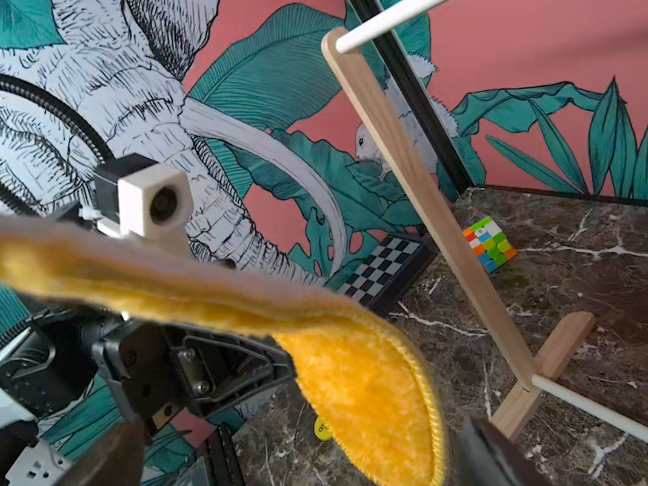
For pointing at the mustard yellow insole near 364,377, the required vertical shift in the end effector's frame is down.
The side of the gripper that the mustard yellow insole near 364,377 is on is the right.
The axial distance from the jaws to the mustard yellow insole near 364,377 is 5.7 centimetres.
